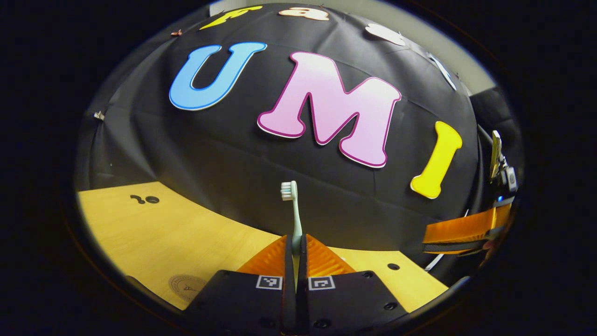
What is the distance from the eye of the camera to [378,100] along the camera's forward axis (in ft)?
1.06

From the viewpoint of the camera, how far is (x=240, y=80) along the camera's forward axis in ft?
1.03

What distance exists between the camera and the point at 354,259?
1.258 feet

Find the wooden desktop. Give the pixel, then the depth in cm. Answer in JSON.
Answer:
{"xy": [187, 238], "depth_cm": 25.7}

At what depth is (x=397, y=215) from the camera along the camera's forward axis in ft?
1.28

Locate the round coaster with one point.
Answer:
(186, 283)

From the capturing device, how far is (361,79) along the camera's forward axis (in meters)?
0.31

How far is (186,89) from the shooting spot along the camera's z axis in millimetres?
301

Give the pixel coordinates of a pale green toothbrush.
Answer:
(295, 214)

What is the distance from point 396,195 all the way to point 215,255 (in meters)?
0.52

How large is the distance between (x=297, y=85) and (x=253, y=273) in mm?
408

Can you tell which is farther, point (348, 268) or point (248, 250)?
point (248, 250)

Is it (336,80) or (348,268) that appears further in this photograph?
(336,80)

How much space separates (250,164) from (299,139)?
0.15 m

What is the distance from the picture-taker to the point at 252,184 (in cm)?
39.5

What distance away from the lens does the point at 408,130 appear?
33.3 cm

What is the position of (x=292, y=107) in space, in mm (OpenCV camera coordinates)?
(-15, -181, 336)

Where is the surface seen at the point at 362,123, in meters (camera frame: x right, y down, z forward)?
(0.165, -0.140, 0.342)

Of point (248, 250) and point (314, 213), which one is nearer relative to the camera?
point (248, 250)

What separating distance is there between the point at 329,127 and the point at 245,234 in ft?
1.37
